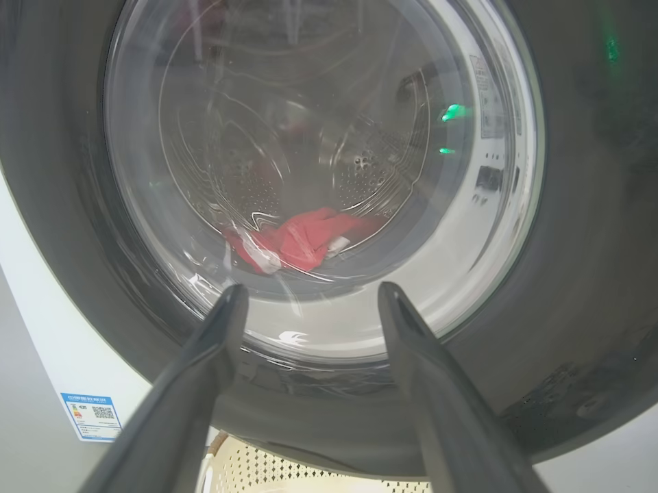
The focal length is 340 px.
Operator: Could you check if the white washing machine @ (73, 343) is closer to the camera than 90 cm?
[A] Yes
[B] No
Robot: [A]
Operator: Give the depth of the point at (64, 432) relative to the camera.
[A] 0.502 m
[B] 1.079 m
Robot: [A]
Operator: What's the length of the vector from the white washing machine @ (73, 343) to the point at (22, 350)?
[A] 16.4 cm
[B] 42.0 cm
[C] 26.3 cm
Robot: [B]
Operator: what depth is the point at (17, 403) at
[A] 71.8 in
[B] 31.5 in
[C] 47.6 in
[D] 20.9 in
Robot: [D]
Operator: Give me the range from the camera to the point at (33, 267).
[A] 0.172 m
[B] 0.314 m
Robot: [B]
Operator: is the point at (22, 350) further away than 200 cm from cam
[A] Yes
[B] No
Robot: [B]
